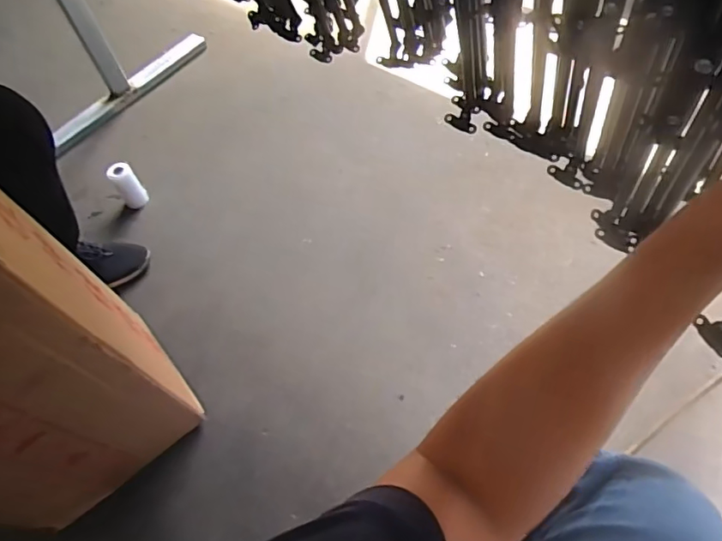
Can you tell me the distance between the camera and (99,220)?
1154 mm

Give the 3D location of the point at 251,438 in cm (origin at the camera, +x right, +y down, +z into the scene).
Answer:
(-19.2, 29.6, 93.1)

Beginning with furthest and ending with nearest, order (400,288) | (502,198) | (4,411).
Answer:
(502,198) > (400,288) > (4,411)

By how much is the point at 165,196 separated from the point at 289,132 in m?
0.37

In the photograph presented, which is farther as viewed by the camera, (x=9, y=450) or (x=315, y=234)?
(x=315, y=234)

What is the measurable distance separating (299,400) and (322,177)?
58.6 cm

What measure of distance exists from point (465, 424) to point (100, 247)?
97.7 cm

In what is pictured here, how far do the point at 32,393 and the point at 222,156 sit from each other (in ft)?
2.78

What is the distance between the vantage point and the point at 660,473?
45.0 centimetres

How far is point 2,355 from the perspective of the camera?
55.7 cm

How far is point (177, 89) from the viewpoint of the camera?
141.8 centimetres

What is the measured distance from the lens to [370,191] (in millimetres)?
1269

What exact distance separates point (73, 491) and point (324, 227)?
675mm

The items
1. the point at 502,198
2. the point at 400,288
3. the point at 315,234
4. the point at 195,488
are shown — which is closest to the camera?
the point at 195,488

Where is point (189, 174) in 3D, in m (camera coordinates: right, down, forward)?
(-0.423, -0.238, 1.301)

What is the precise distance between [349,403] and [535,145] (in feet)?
2.08

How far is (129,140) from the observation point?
1.29 meters

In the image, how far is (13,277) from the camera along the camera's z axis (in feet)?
1.65

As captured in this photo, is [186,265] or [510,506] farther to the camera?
[186,265]

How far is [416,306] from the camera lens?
1045 millimetres

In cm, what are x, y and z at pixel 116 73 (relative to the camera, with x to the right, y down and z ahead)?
(-60.0, -48.5, 129.2)

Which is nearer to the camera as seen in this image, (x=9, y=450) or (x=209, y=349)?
(x=9, y=450)

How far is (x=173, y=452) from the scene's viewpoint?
928 millimetres
